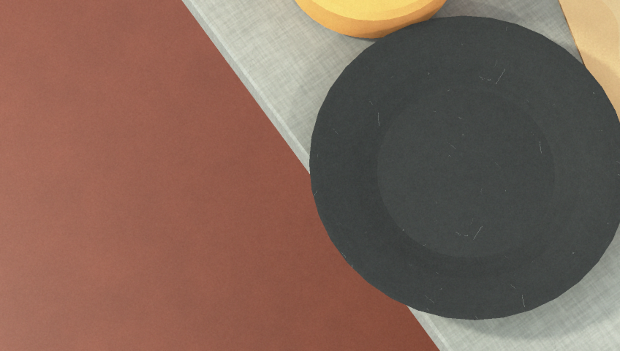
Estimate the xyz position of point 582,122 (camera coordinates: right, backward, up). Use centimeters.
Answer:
(16.4, -82.0, 3.2)

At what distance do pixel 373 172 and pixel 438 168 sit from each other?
3.9cm

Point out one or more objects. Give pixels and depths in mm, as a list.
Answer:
- plate [468,167]: 822 mm

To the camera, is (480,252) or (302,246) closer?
(480,252)

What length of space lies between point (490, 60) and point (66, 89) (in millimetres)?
985

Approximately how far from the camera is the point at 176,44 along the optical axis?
174.3cm

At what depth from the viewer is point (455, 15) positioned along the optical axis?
0.856 meters

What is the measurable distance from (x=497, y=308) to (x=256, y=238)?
0.902m

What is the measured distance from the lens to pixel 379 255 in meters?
0.795

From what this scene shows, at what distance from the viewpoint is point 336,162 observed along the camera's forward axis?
81.2cm

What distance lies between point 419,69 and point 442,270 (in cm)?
12.6

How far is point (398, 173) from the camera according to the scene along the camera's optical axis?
82.1 cm

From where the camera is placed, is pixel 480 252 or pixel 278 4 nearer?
pixel 480 252

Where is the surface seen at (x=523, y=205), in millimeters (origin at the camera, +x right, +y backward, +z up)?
(127, -815, -18)

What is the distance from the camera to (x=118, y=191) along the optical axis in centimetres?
168.5

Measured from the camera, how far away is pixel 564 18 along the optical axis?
0.855 metres

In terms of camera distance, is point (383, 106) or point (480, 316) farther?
point (383, 106)

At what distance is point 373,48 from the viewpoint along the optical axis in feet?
2.713
